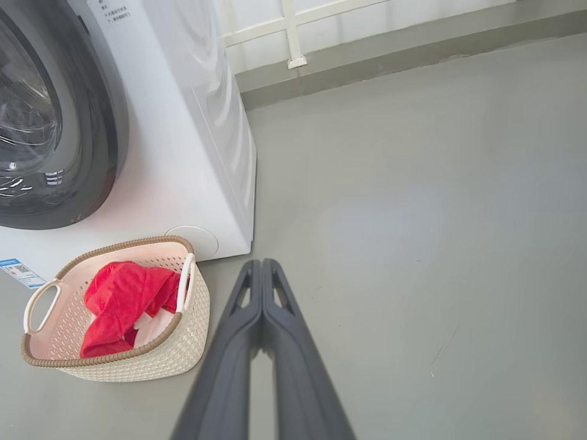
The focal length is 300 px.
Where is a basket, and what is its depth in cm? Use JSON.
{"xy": [169, 355], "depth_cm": 39.6}
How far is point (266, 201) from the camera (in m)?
0.720
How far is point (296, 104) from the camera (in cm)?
107.7
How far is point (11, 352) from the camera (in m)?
0.614
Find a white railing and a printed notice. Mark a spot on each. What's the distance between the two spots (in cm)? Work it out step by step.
White railing: pixel (293, 19), depth ≈ 97.6 cm
Printed notice: pixel (11, 264), depth ≈ 64.3 cm
Difference in the image plane ≈ 102.4 cm
Depth difference = 97.6 - 64.3 = 33.3 cm
Straight-line distance = sqrt(difference in the image plane^2 + depth difference^2) = sqrt(102.4^2 + 33.3^2) = 107.7 cm
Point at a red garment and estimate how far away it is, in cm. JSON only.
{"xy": [131, 289], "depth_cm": 45.6}
